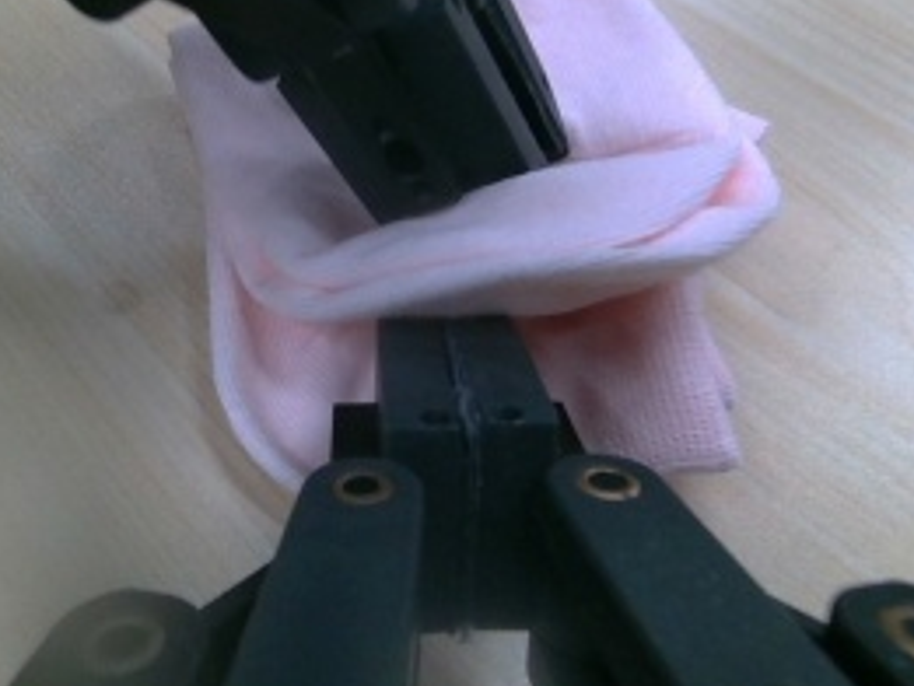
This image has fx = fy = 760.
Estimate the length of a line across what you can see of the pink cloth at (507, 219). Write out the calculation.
True size ≈ 8.2 cm
Edges: (213, 260), (775, 183)
Size in pixels = √((775 - 213)² + (260 - 183)²) = 567 px
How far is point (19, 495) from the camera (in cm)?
10.7
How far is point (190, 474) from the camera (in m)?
0.11
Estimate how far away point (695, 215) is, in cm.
9.1
